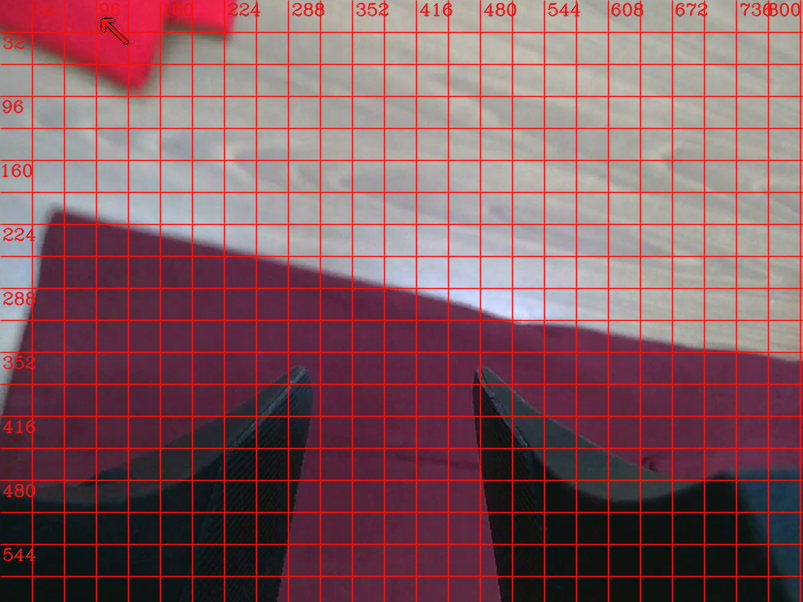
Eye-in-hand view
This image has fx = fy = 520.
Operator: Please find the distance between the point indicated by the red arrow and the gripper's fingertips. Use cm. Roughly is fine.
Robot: 21
